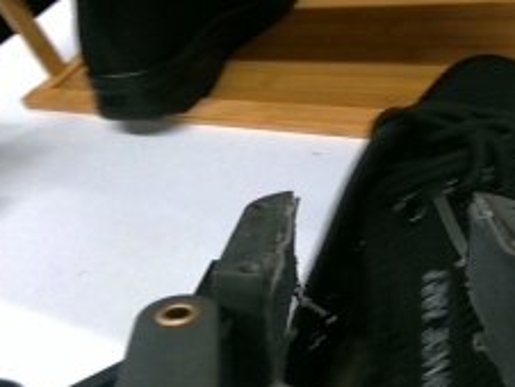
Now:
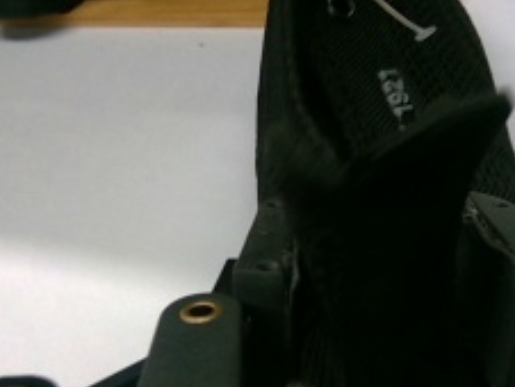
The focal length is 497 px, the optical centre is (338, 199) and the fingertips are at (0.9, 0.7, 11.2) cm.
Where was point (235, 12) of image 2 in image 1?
[348, 124]
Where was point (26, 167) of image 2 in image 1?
[161, 277]
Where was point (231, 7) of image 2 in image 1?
[343, 118]
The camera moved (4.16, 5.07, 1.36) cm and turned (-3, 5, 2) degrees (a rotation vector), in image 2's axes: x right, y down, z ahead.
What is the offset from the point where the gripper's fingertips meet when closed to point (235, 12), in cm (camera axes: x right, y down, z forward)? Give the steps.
Match in image 1: (348, 124)
Lens distortion: small
With the camera's turn undone = (348, 124) rotated by (3, -5, -2) degrees = (301, 97)
Parallax in y = 97 − 12 = 85 px
Pixels from centre = 97 − 199 = -102 px
Depth = (focal length × move down − pixels from centre × move ahead) ÷ parallax = (497 × 5.07 − (-102) × 1.36) ÷ 85 = (2519.79 − (-138.72)) ÷ 85 = 2658.51 ÷ 85 = 31.3 cm
Right of the camera = (x − centre x) × depth ÷ focal length = (235 − 338) × 31.3 ÷ 497 = -6.5 cm
Down from the camera = (y − centre y) × depth ÷ focal length = (12 − 199) × 31.3 ÷ 497 = -11.8 cm
Offset = (right, down, depth) − fingertips = (-6.5, -11.8, 31.3) − (0.9, 0.7, 11.2) = (-7.4, -12.5, 20.1) cm
Between the fingers? no
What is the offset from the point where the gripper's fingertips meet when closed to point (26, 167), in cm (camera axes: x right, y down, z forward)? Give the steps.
Match in image 1: (161, 277)
Lens distortion: small
With the camera's turn undone = (161, 277) rotated by (3, -5, -2) degrees = (114, 260)
Parallax in y = 260 − 167 = 93 px
Pixels from centre = 260 − 199 = 61 px
Depth = (focal length × move down − pixels from centre × move ahead) ÷ parallax = (497 × 5.07 − 61 × 1.36) ÷ 93 = (2519.79 − 82.96) ÷ 93 = 2436.83 ÷ 93 = 26.2 cm
Right of the camera ≈ -16.6 cm
Down from the camera ≈ -1.7 cm
Offset = (right, down, depth) − fingertips = (-16.6, -1.7, 26.2) − (0.9, 0.7, 11.2) = (-17.5, -2.4, 15.0) cm
Between the fingers? no
